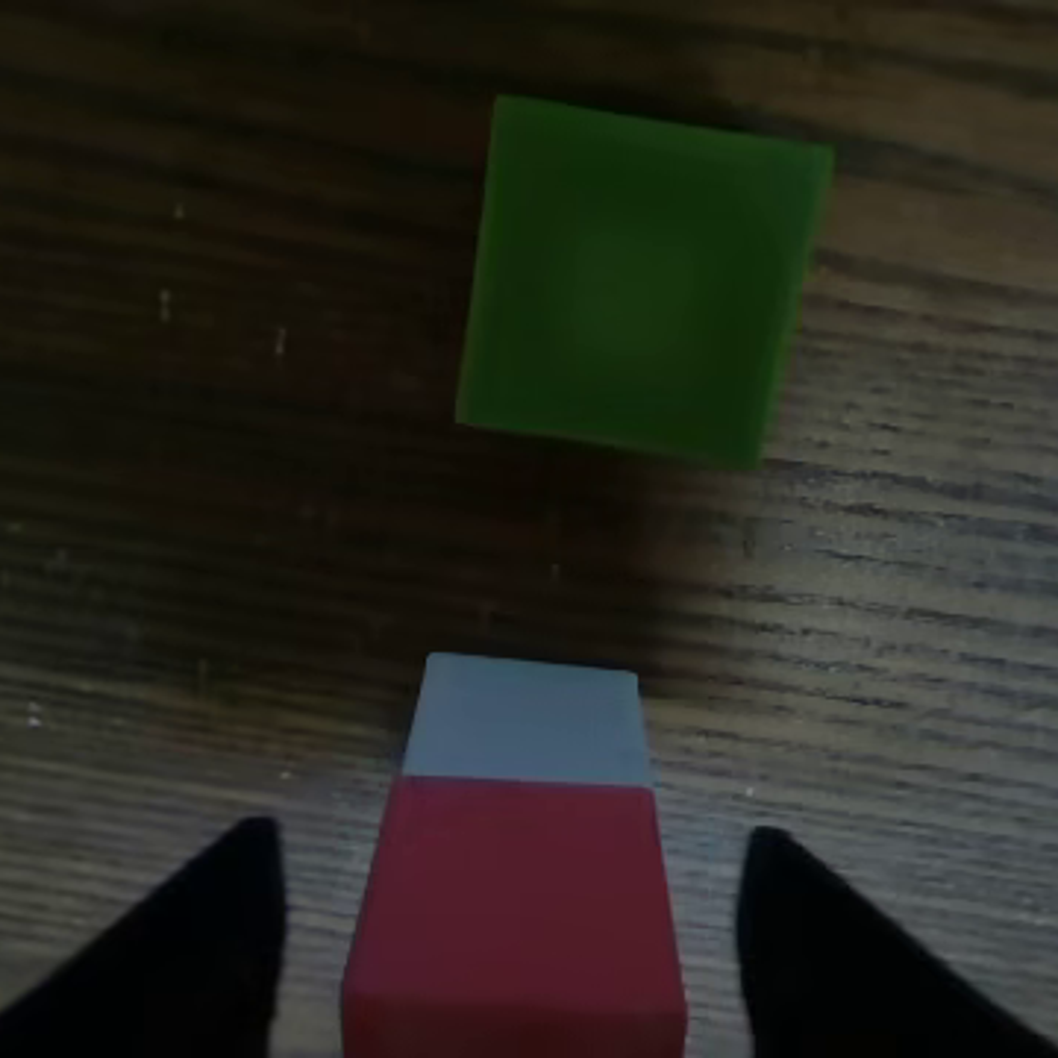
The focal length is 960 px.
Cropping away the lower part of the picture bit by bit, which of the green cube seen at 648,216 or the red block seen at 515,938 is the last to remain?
the green cube
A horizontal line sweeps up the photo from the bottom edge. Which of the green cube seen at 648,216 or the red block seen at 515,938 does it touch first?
the red block
